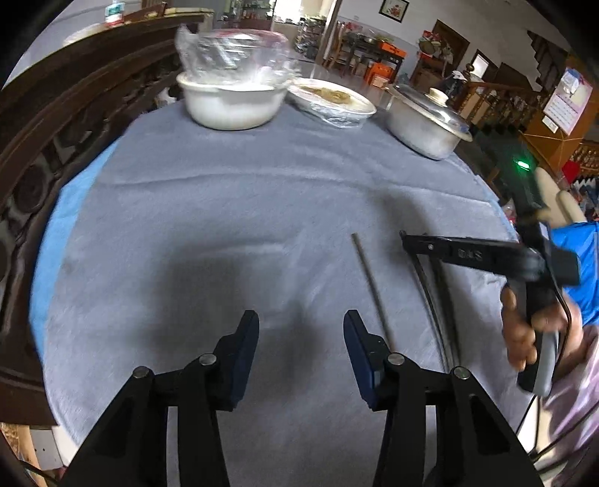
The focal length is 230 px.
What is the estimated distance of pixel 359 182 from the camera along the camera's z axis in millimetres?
291

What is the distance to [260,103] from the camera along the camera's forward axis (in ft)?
0.899

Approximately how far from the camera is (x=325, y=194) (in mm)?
262

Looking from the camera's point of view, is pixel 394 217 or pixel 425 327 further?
pixel 394 217

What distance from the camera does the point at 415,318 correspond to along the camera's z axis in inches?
8.02

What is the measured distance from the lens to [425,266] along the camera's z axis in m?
0.242

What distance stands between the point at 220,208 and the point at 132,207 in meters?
0.104

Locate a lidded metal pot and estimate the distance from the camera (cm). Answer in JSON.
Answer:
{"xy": [427, 124], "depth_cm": 33.7}

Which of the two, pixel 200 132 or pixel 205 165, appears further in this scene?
pixel 200 132

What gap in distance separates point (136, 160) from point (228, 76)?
6.51 inches

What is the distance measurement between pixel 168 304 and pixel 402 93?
50.7cm

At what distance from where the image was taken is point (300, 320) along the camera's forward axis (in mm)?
181

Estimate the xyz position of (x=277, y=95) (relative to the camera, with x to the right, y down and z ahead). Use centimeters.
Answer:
(-3.2, -24.4, 28.5)

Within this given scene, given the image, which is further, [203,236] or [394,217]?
[394,217]

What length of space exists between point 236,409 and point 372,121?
548 mm

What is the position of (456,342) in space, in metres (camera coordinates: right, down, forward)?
(0.176, 0.096, 0.198)

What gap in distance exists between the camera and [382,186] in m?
0.299

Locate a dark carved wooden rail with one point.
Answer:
[45, 131]

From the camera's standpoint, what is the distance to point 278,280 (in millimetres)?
195
